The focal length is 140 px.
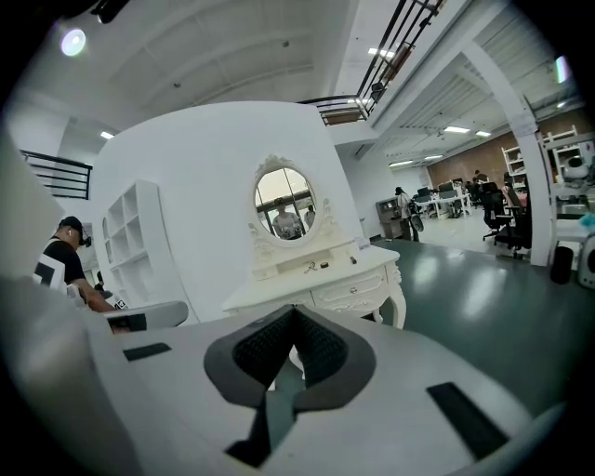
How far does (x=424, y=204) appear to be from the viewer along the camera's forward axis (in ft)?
12.548

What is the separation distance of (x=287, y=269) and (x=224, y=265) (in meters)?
0.531

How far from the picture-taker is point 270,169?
100.4 cm

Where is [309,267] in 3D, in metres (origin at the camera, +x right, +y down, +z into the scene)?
(0.084, 0.203, 0.905)

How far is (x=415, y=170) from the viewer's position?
12.803 feet

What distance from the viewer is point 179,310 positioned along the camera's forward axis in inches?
4.92

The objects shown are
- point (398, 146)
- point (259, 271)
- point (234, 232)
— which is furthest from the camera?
point (398, 146)

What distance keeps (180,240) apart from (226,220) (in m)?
0.530

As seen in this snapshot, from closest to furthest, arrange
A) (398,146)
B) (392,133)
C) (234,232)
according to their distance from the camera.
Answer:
(234,232), (392,133), (398,146)

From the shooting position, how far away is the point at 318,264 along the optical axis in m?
0.896

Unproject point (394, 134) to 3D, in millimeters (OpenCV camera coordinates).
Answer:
(2216, -2302, 2367)

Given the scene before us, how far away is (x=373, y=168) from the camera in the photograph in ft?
12.021

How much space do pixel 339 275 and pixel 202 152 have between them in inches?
57.04

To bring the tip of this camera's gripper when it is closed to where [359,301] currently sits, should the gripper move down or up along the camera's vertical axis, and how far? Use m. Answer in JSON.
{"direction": "down", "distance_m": 0.282}

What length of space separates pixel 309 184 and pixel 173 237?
131.6 cm

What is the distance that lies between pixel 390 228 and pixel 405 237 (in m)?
0.529

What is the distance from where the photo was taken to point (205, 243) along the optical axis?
106.4 centimetres

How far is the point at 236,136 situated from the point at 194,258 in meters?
1.124

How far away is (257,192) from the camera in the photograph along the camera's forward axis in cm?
103.6

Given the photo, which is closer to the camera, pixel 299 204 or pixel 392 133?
pixel 299 204

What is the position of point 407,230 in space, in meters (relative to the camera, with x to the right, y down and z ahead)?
(3.037, -0.170, 3.250)

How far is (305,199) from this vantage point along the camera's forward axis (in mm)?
1054

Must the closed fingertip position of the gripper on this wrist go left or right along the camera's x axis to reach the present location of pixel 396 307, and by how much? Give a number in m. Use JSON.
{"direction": "right", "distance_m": 0.582}

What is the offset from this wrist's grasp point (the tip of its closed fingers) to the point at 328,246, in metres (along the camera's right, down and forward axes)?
(0.221, 0.017, 0.810)

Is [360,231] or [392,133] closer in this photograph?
[360,231]

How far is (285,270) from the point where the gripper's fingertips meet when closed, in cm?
91.7

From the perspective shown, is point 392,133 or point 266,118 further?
point 392,133
